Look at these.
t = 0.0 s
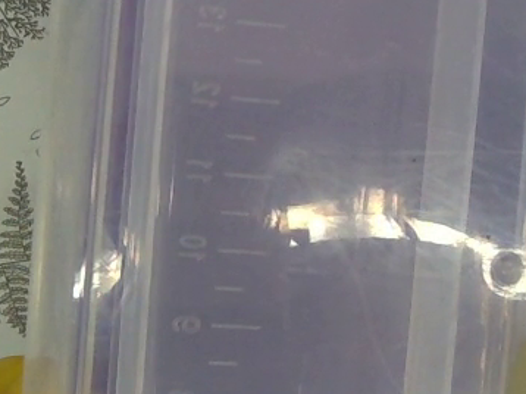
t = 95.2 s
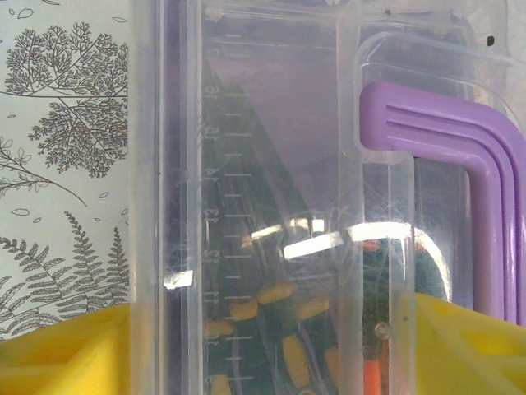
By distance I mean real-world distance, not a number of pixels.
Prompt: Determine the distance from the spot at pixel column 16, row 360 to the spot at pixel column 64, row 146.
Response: A straight line from the spot at pixel column 16, row 360 to the spot at pixel column 64, row 146 would be 5.8 inches long.

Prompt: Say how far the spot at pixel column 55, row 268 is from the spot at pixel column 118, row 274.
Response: Measured point to point, the spot at pixel column 55, row 268 and the spot at pixel column 118, row 274 are 1.3 inches apart.

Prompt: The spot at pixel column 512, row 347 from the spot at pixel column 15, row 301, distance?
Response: The spot at pixel column 512, row 347 and the spot at pixel column 15, row 301 sit about 8.8 inches from each other.

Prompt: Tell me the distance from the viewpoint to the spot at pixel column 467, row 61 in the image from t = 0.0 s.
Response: By my estimate, the spot at pixel column 467, row 61 in the image from t = 0.0 s is 7.0 inches from the camera.

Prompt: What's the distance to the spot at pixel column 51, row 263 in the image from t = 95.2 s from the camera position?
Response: The spot at pixel column 51, row 263 in the image from t = 95.2 s appears at a camera distance of 7.2 inches.

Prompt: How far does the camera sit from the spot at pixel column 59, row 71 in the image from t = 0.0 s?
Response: The estimated depth of the spot at pixel column 59, row 71 in the image from t = 0.0 s from the camera is 7.4 inches.

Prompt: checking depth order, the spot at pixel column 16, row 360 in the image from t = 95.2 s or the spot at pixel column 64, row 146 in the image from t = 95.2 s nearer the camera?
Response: The spot at pixel column 16, row 360 in the image from t = 95.2 s and the spot at pixel column 64, row 146 in the image from t = 95.2 s differ in depth, and the closer of them is the spot at pixel column 16, row 360 in the image from t = 95.2 s.

